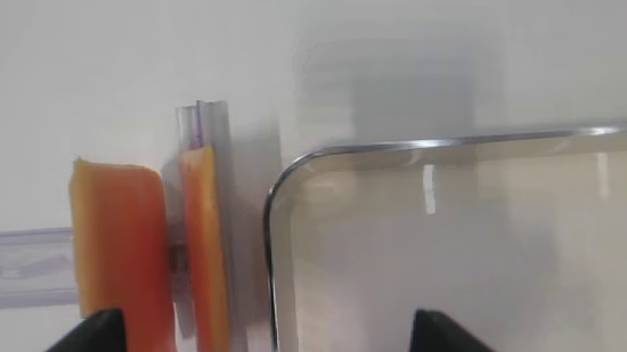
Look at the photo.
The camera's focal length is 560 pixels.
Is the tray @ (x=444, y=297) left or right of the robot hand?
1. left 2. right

2

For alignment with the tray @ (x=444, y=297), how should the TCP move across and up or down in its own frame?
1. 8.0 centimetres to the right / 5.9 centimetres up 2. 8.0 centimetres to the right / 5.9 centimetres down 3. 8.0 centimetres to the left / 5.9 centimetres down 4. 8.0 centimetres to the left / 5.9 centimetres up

2

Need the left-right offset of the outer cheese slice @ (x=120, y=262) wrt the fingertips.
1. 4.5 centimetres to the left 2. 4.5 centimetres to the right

1

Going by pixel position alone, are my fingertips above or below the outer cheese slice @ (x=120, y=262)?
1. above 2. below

2

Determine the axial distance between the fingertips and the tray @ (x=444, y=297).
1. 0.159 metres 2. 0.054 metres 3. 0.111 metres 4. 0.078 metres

3

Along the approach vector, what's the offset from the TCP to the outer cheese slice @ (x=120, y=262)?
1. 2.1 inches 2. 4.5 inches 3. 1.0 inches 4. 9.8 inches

1

